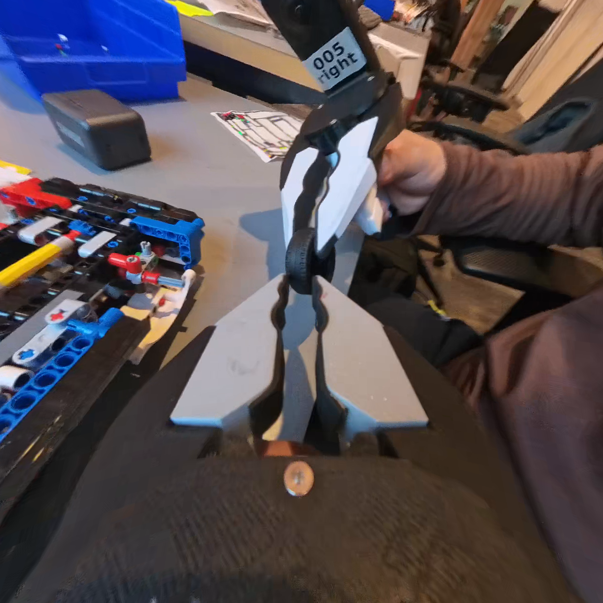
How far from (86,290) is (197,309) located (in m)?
0.071

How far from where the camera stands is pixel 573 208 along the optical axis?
0.268 metres

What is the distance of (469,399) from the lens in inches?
9.43

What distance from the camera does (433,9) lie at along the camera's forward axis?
79.03 inches

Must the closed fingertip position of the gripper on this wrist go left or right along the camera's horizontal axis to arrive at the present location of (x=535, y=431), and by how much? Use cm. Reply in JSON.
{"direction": "right", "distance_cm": 16.8}

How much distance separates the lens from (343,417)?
0.069 metres

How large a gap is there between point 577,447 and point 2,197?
1.289 ft

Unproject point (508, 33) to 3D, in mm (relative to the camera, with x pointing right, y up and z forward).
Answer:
(1367, 1767, 1669)

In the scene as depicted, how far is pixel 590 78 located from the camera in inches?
28.69

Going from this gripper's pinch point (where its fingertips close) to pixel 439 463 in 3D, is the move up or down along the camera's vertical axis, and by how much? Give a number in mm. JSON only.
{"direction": "down", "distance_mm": 51}

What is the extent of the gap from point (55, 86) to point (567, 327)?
23.49 inches

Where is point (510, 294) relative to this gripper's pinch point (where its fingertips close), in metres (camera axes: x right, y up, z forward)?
(1.177, 0.025, 1.272)

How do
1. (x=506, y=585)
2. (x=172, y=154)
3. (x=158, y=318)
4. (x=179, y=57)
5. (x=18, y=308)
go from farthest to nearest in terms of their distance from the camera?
(x=179, y=57) → (x=172, y=154) → (x=158, y=318) → (x=18, y=308) → (x=506, y=585)

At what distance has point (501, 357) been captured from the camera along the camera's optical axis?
24.2cm

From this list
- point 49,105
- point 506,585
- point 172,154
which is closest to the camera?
point 506,585

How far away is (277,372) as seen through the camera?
7.6 centimetres

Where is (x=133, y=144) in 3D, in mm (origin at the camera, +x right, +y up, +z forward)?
(-180, 167, 271)

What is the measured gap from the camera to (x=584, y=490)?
0.486ft

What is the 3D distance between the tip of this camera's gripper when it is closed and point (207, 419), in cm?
10.2

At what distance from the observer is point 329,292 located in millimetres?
115

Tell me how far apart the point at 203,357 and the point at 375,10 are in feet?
9.245

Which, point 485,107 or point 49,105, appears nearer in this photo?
point 49,105

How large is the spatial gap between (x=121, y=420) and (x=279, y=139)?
0.444 meters

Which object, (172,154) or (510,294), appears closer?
(172,154)

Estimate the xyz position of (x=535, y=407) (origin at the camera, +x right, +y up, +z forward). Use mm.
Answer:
(176, -79, 190)

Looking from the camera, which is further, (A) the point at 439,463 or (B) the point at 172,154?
(B) the point at 172,154

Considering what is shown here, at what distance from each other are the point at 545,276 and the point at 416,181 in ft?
0.736
